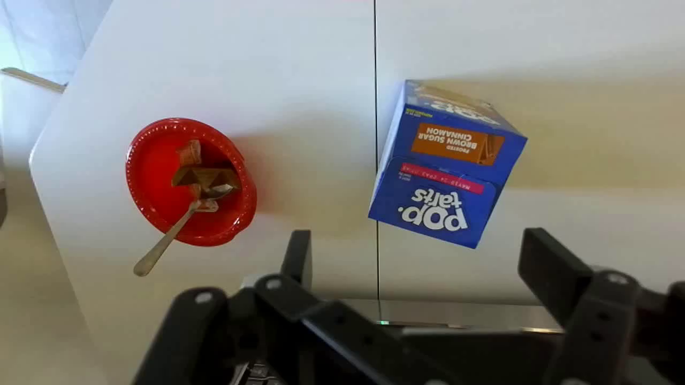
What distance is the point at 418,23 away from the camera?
37.4 cm

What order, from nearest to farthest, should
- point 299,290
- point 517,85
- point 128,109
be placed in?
point 299,290 → point 517,85 → point 128,109

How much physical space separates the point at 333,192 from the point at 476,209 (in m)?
0.201

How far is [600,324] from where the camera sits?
0.293 ft

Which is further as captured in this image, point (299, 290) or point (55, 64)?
point (55, 64)

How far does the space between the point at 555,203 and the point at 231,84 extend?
372 millimetres

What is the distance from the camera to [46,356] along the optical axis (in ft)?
2.346

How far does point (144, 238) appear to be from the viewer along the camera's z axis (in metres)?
0.522

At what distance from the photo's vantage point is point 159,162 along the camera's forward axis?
445mm

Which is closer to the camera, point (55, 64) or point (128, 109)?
point (128, 109)

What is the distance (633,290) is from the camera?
0.110m

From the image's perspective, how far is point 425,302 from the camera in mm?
498

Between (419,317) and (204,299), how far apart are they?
0.410 m

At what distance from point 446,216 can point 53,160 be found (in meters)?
0.492

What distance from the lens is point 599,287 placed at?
0.111m

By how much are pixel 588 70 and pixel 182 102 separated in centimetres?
41.8

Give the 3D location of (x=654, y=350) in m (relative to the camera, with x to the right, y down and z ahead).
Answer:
(0.090, 0.045, 0.114)

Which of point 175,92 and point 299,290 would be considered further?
point 175,92

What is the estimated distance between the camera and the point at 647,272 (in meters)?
0.438

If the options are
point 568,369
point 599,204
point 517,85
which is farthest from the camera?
point 599,204

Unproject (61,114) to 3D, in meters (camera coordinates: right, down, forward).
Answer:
(-0.340, -0.096, 0.470)

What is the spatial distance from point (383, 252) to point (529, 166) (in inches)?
7.47

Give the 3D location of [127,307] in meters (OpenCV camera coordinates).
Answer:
(-0.321, 0.166, 0.578)
